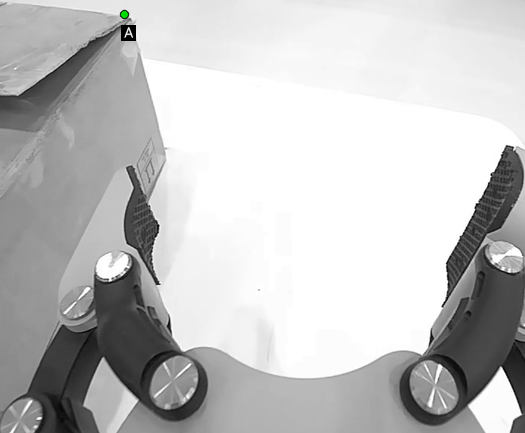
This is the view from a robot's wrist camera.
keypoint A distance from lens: 1.670 m
